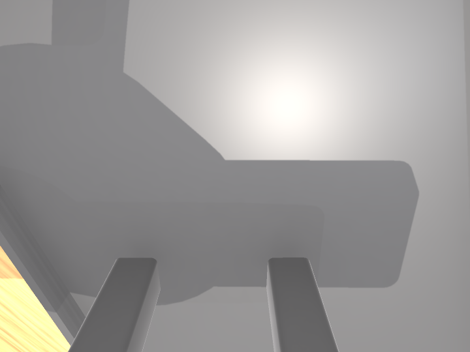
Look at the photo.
Question: The gripper needs to line up with the tray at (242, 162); what side-to-side move does that take? Tell me briefly.
Answer: Best guess: 1cm to the right.

Question: Teleop check — nudging the hand 2cm forward, would it still be short of the tray?
Answer: no

Question: How far does the hand have to reach forward to get level with the surface at (445, 17)? Tell me briefly.
Answer: It's 1cm.

Question: Which way is the surface at (52, 137) from the gripper, left or right? Tell me briefly.
Answer: Left, I think.

Question: Do you know how far the fingertips are from the surface at (69, 148)? Tell me briefly.
Answer: Estimated at 6cm.

Question: left/right + up/down from the gripper axis to the surface at (445, 17)
Tell me briefly.
Answer: Approximately 6cm to the right and 7cm up.

